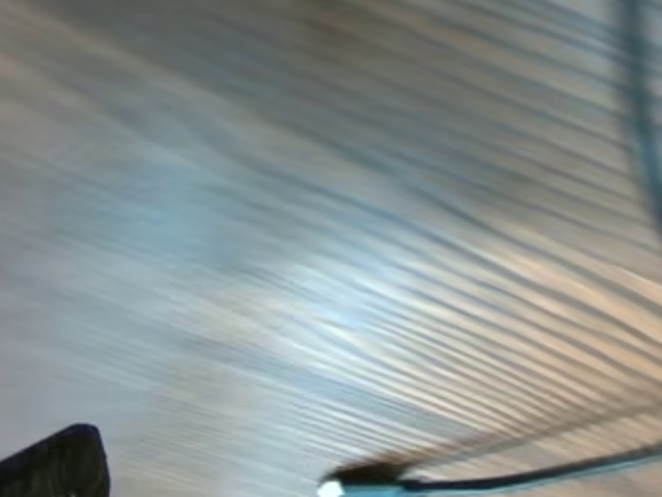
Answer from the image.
- How far from the camera would you say point column 104, row 238 is?
- 165 mm.
- How far from the camera would you say point column 471, row 440 is?
- 200 mm.
- How far from the camera would you say point column 306, row 373 is?
- 188 mm.
- How far from the camera would you say point column 599, row 177 is?
- 140 mm.
- How far from the camera would you say point column 302, row 100 is?
- 137 mm.
- How far from the camera would you say point column 501, row 4 is?
- 120 mm.
- What's the depth to point column 260, row 342?
- 182 mm.
